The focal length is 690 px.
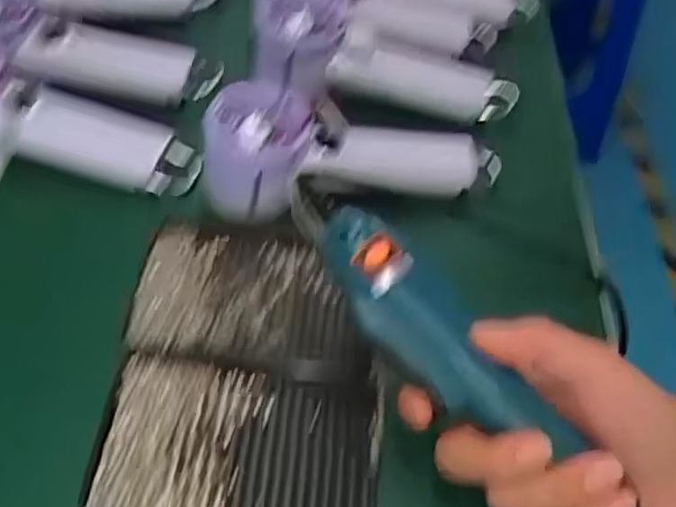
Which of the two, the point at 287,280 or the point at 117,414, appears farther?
the point at 287,280

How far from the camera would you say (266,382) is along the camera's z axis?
0.37m

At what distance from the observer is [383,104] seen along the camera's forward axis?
0.52m

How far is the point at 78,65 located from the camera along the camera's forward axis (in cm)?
49.9

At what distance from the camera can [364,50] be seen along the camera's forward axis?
0.51m

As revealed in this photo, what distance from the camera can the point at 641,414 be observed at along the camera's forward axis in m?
0.31

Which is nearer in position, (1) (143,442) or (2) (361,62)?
(1) (143,442)

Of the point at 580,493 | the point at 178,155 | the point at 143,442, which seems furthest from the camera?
the point at 178,155

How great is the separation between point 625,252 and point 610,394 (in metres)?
1.12

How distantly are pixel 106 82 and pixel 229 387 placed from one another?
26.9 centimetres

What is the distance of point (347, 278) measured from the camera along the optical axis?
322 millimetres

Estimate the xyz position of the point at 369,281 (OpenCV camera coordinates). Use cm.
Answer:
(1.5, 1.3, 31.9)

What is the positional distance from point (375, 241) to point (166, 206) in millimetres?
191

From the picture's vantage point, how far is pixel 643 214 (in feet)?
4.38

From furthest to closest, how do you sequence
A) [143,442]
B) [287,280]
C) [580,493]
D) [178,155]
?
1. [178,155]
2. [287,280]
3. [143,442]
4. [580,493]

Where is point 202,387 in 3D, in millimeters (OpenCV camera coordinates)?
(-71, 70, 364)

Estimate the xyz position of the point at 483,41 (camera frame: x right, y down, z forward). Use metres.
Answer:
(0.119, -0.175, 0.566)

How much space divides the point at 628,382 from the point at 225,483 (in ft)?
0.64

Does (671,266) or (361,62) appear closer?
(361,62)

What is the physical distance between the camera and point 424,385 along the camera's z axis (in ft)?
1.04

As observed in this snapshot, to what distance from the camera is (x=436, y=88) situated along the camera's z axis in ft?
1.74

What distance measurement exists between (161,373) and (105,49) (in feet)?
0.88

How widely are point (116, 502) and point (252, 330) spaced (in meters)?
0.11
